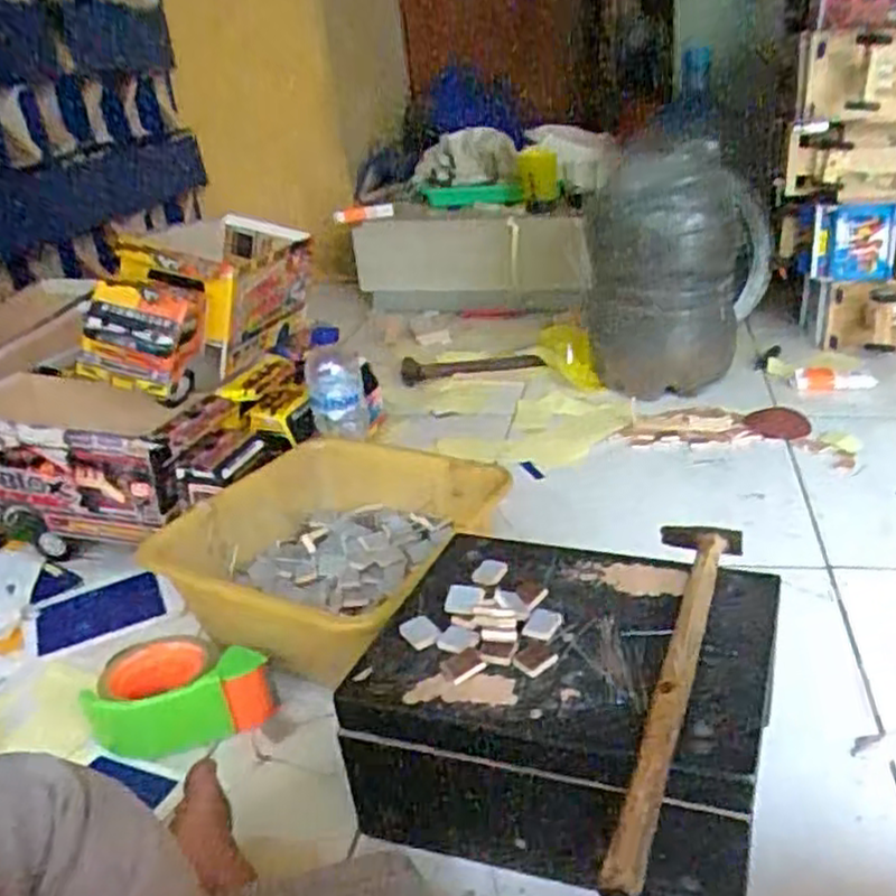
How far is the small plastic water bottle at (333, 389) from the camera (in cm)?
94.0
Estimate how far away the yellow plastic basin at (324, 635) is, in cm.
78.6
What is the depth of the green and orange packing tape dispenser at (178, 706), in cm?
71.5
